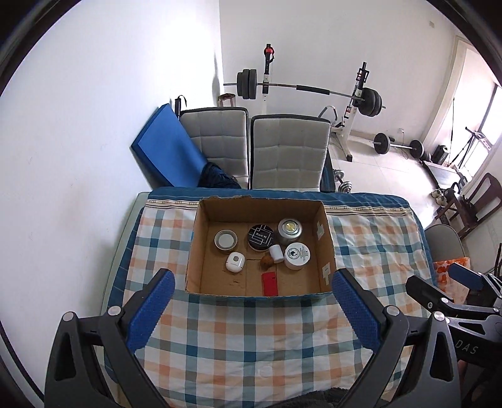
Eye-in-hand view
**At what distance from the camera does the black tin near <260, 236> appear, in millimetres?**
498 mm

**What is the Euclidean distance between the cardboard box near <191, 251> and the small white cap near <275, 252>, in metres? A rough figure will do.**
0.20 m

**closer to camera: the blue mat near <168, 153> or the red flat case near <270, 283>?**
The red flat case

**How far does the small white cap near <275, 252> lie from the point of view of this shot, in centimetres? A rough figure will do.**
47 cm

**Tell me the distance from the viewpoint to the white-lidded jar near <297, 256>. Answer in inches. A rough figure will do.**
18 in

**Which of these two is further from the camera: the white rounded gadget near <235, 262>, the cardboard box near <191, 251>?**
The white rounded gadget

